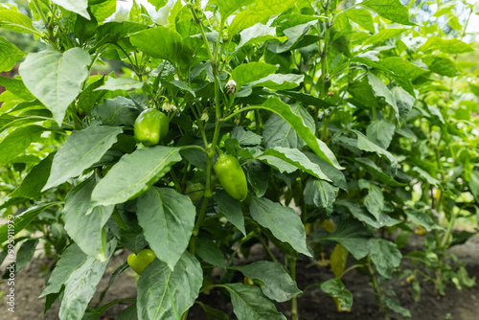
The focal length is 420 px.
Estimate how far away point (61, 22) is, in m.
0.689
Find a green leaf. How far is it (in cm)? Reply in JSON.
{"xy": [134, 174], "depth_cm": 55.5}
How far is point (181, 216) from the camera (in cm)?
59.6
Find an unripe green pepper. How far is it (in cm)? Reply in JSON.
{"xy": [231, 176], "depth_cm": 65.6}
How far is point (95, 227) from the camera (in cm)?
58.5
